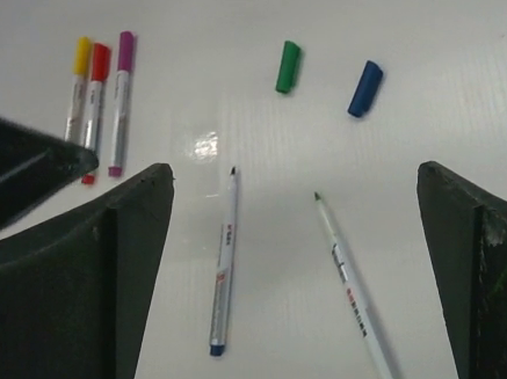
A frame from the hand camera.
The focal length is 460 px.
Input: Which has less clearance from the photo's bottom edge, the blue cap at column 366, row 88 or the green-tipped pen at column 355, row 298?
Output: the green-tipped pen
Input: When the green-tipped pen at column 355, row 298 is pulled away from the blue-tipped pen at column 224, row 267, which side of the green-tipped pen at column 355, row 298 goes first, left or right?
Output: right
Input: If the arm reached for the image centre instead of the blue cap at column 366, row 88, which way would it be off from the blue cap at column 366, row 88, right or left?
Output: left
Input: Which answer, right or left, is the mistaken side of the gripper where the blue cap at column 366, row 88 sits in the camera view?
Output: left
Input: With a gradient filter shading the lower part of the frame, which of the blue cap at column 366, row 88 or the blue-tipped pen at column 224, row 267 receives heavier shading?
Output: the blue-tipped pen
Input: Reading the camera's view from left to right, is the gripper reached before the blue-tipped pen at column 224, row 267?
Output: no
